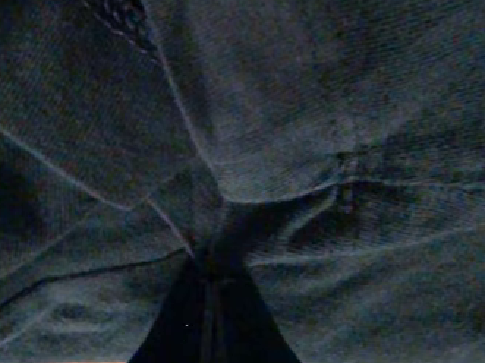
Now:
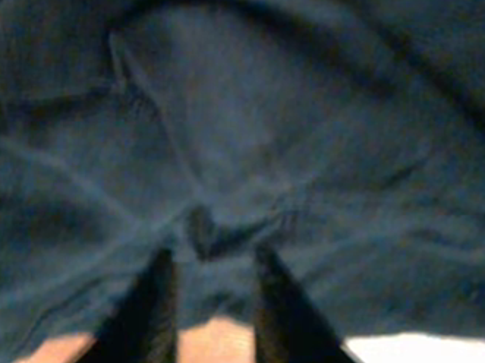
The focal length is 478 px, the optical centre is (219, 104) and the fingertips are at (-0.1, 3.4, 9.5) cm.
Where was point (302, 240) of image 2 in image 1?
[369, 230]
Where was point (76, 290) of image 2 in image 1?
out of view
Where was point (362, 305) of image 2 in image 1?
[435, 321]
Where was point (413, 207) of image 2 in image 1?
out of view
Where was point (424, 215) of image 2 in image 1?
out of view
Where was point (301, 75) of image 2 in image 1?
out of view
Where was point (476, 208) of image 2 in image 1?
out of view
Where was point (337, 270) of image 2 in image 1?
[394, 274]
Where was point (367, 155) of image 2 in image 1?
out of view
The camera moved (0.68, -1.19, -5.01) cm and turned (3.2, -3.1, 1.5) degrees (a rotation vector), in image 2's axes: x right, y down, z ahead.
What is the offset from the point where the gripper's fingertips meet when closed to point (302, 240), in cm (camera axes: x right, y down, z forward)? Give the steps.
In image 1: (369, 230)
Lens distortion: small
Without the rotation = (369, 230) rotated by (-3.2, 3.1, -1.5) degrees = (404, 257)
Shift in x = 404 - 302 = 102 px
Pixels from centre = 404 - 219 = 185 px
Depth = (focal length * move right - pixels from centre * move ahead) / shift = (478 * 0.68 - 185 * (-5.01)) / 102 = (325.04 - (-926.85)) / 102 = 1251.89 / 102 = 12.3 cm
Right of the camera = (x - centre x) * depth / focal length = (302 - 219) * 12.3 / 478 = 2.1 cm
Down from the camera = (y - centre y) * depth / focal length = (240 - 104) * 12.3 / 478 = 3.5 cm
From the fingertips = (right, down, depth) - fingertips = (2.1, 3.5, 12.3) - (-0.1, 3.4, 9.5) = (2.2, 0.1, 2.8) cm
If I closed now, would that point be between the fingertips? no
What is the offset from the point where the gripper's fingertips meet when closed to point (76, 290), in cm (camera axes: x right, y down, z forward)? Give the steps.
In image 1: out of view, so can't triangulate
Estimated depth: about 12.8 cm
Right of the camera = (x - centre x) * depth / focal length = (76 - 219) * 12.8 / 478 = -3.8 cm
Down from the camera = (y - centre y) * depth / focal length = (290 - 104) * 12.8 / 478 = 5.0 cm
From the fingertips = (right, down, depth) - fingertips = (-3.8, 5.0, 12.8) - (-0.1, 3.4, 9.5) = (-3.7, 1.6, 3.3) cm
If I closed now, would that point be between the fingertips? no
